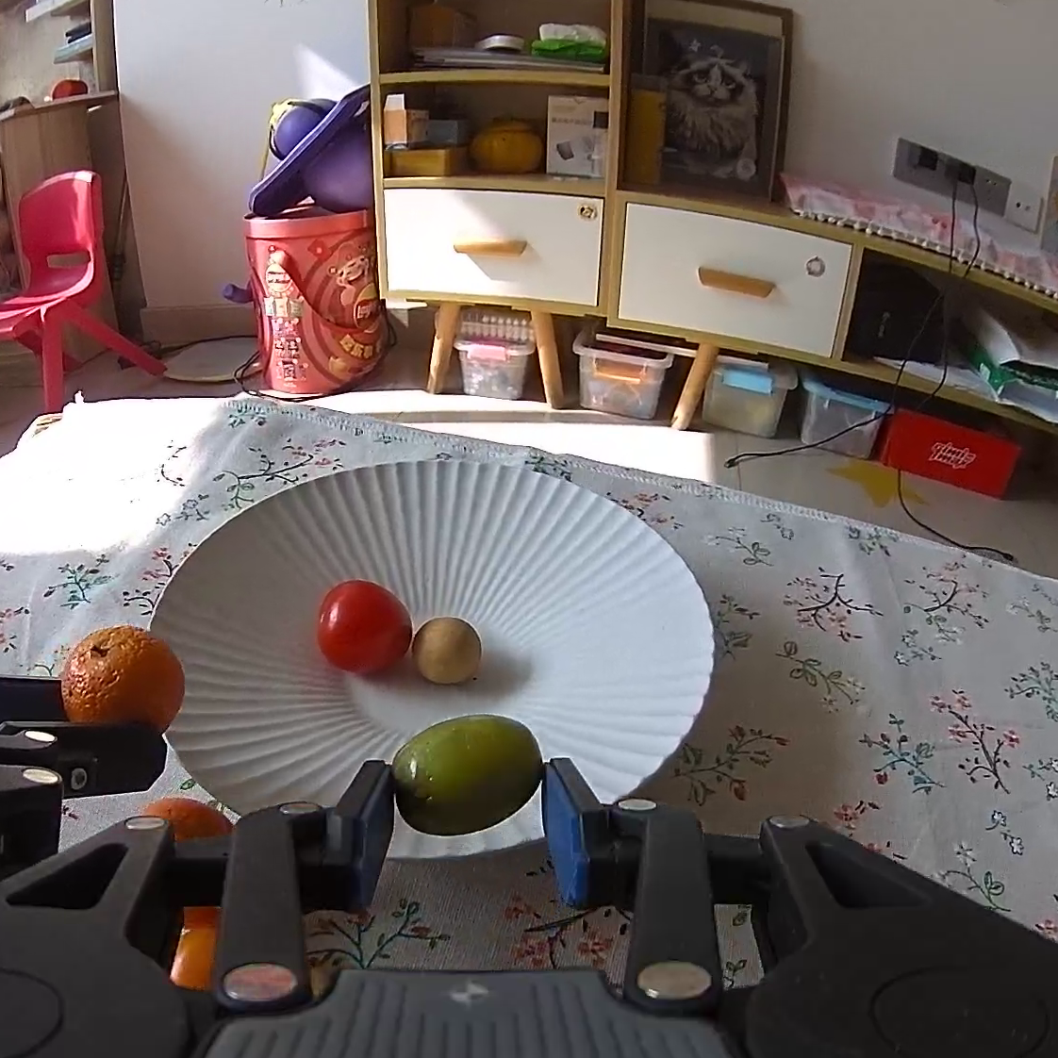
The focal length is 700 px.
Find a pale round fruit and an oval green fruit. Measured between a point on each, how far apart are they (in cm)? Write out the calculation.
Pale round fruit: pixel (448, 648), depth ~ 26.3 cm
Oval green fruit: pixel (463, 775), depth ~ 13.6 cm
Difference across the image ~ 2.0 cm
Depth difference = 26.3 - 13.6 = 12.7 cm
Total distance = sqrt(difference across the image**2 + depth difference**2) = sqrt(2.0**2 + 12.7**2) = 12.9 cm
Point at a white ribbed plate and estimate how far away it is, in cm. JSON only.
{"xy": [589, 614], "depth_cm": 28.2}
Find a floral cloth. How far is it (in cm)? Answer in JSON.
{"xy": [940, 703], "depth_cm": 27.4}
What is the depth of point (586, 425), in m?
1.17
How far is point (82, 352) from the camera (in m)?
1.40
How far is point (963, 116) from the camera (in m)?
0.79
